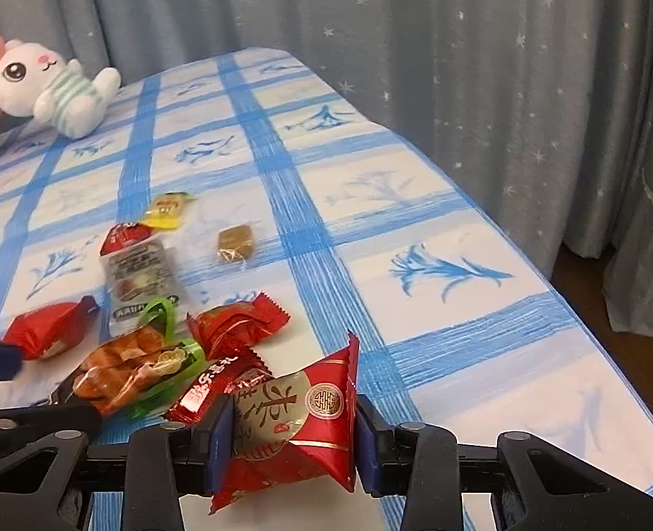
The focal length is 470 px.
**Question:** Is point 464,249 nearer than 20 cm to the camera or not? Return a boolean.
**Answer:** False

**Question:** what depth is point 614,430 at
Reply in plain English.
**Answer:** The camera is separated from point 614,430 by 16.6 cm.

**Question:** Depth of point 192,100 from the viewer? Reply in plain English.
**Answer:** Point 192,100 sits 54.4 cm from the camera.

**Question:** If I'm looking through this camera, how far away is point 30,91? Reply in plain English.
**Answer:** The estimated depth of point 30,91 from the camera is 44.8 cm.

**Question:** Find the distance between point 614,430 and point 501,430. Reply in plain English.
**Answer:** The actual distance between point 614,430 and point 501,430 is close to 5.2 cm.

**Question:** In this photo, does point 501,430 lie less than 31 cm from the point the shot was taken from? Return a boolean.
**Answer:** True

